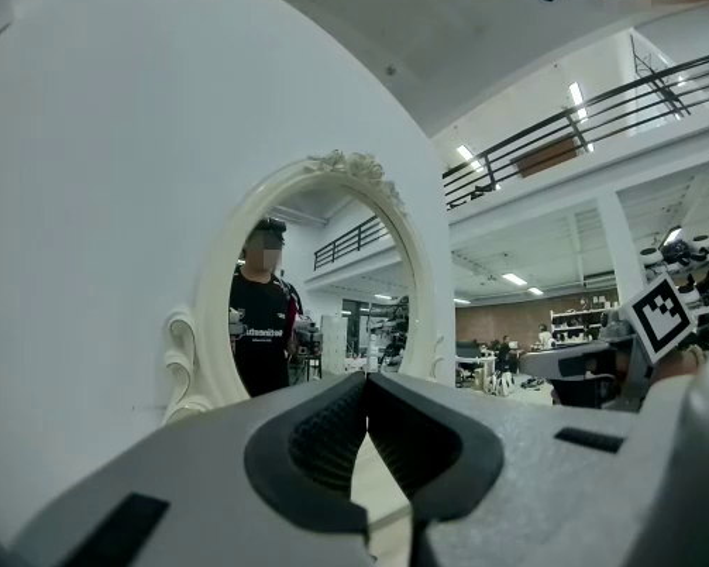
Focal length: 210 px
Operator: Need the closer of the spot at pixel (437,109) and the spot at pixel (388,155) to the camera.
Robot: The spot at pixel (388,155), it seems.
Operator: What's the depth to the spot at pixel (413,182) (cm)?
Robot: It's roughly 67cm from the lens.
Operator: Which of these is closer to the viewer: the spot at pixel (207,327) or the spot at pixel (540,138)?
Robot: Closer: the spot at pixel (207,327)
